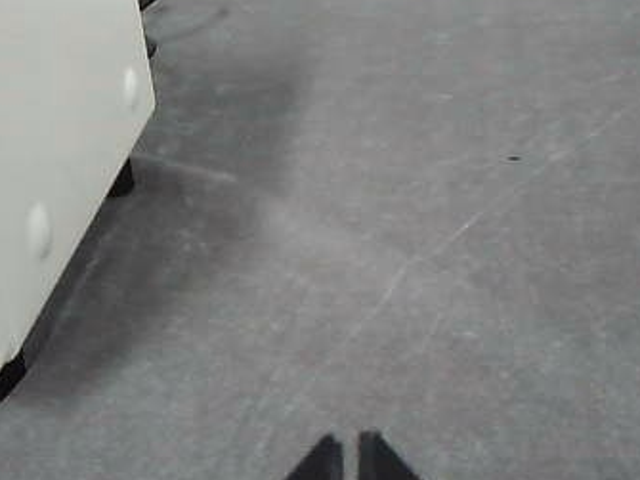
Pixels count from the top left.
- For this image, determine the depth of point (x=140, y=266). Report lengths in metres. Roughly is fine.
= 0.38
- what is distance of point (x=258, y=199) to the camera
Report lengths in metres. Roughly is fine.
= 0.42
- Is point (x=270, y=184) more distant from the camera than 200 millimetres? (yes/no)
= yes
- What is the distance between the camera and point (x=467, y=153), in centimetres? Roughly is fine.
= 45
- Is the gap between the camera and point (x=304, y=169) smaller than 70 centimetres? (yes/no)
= yes
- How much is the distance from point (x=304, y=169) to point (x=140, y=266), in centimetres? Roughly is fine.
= 11
